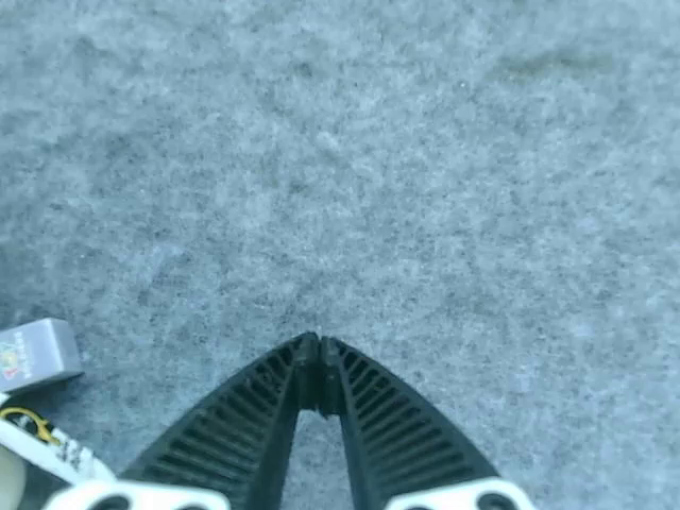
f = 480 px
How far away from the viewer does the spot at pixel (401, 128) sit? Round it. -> 0.15 m from the camera.
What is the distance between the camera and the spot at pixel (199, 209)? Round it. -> 0.15 m or so.
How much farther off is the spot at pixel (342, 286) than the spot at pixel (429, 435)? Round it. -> Roughly 0.05 m farther from the camera.
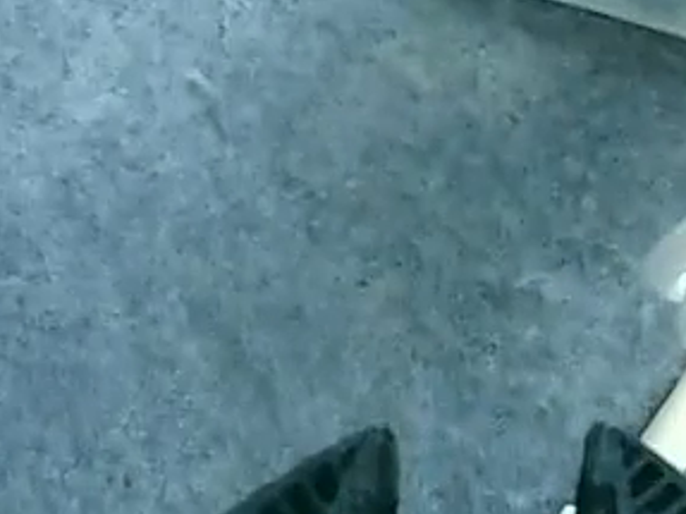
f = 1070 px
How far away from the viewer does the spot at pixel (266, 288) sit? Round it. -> 0.27 m from the camera.
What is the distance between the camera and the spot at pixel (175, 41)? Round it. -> 0.31 m or so.
